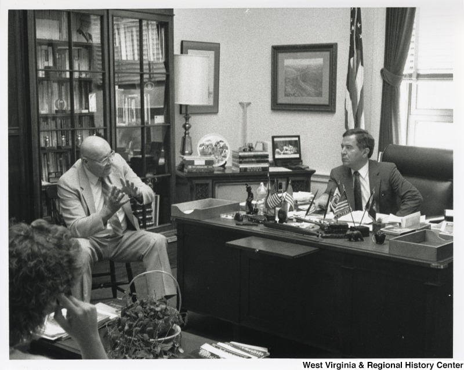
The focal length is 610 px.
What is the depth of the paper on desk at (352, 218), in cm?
351.8
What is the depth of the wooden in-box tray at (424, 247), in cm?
281.6
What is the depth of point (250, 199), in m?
3.74
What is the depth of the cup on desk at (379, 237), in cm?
304.9
